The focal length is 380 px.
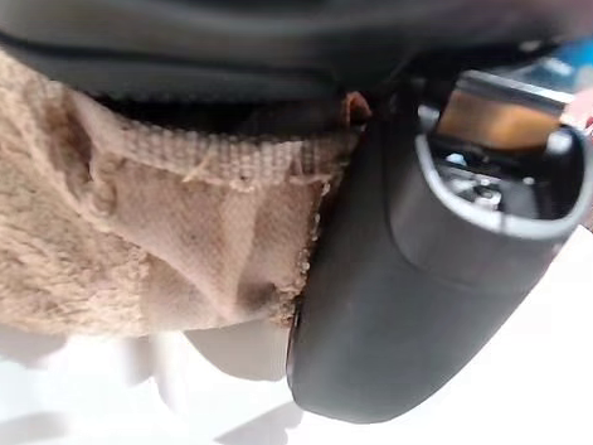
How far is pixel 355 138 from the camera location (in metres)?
0.076

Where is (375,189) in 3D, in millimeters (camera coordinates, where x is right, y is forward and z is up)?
(15, 71, 6)

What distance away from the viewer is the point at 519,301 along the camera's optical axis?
7.6cm

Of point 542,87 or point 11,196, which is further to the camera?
point 11,196

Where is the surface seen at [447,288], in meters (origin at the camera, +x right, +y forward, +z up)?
(0.028, 0.072, -0.012)

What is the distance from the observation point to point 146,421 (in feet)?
0.368

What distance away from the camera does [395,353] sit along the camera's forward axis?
8.5cm

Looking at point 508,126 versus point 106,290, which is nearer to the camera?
point 508,126

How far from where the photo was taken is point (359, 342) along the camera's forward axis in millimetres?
85

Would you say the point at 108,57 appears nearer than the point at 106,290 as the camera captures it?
Yes

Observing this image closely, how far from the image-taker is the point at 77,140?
75 mm

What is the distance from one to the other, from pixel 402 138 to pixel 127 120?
0.162 feet

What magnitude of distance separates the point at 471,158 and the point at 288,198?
0.035 m

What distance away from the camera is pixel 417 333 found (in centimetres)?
8.2

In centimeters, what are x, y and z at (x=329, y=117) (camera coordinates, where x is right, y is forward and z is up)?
(0.6, 7.4, 2.1)

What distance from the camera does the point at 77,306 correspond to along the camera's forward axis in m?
0.099

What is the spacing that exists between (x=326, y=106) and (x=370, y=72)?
1.0 cm

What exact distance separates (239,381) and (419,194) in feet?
0.311

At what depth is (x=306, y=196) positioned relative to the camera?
7.8cm

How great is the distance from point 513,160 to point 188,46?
0.057 meters
